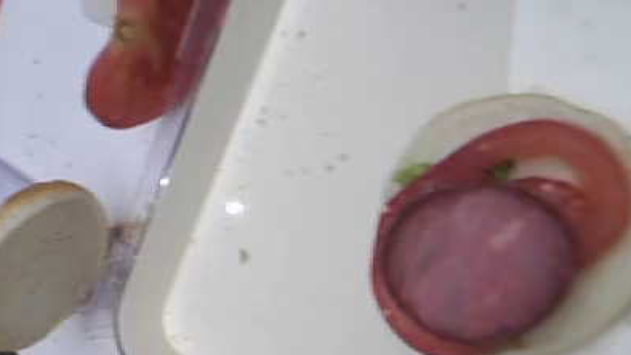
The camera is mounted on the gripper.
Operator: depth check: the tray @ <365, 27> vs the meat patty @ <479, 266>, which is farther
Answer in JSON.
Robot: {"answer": "tray"}
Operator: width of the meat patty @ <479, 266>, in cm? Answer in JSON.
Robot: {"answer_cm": 5.6}
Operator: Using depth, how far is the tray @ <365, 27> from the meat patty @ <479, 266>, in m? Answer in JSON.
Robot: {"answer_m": 0.115}
